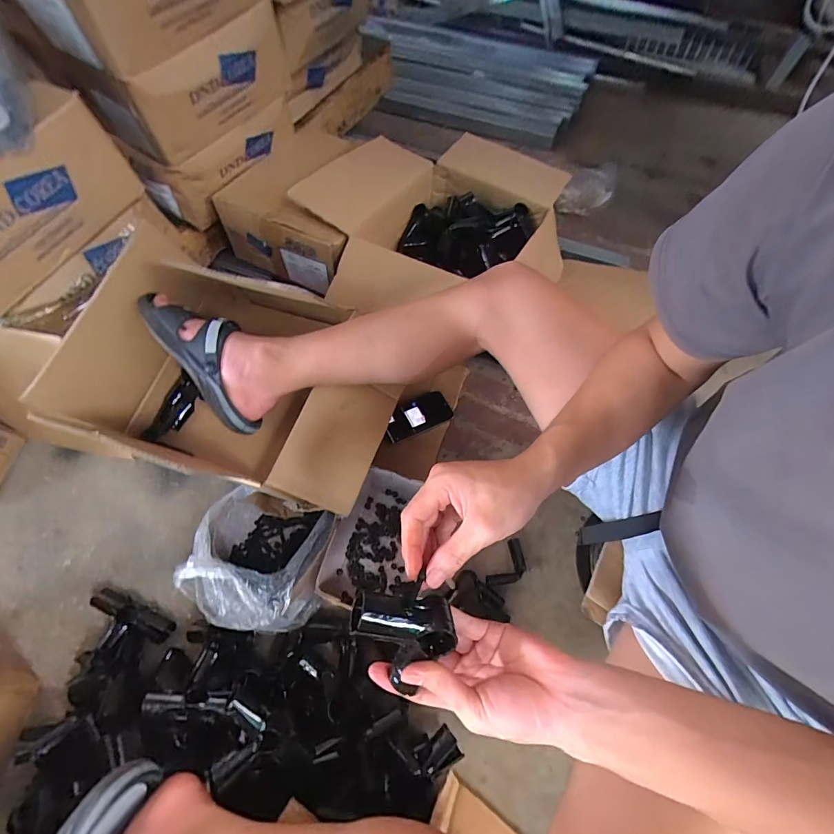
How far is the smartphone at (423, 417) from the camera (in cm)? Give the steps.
Edge pixels: (384, 438), (452, 410)
True span across the view: about 14.6 cm
Span in pixels = sqrt((452 - 384)^2 + (438 - 410)^2) = 74 px
Focal length: about 400 px
Distance from the camera = focal length * true span / span in pixels = 400 * 14.6 / 74 = 78.9 cm
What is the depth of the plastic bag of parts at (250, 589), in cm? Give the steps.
Edge pixels: (177, 567), (314, 612)
True span across the view: about 22.6 cm
Span in pixels = sqrt((314 - 177)^2 + (612 - 567)^2) = 144 px
Distance from the camera = focal length * true span / span in pixels = 400 * 22.6 / 144 = 62.8 cm
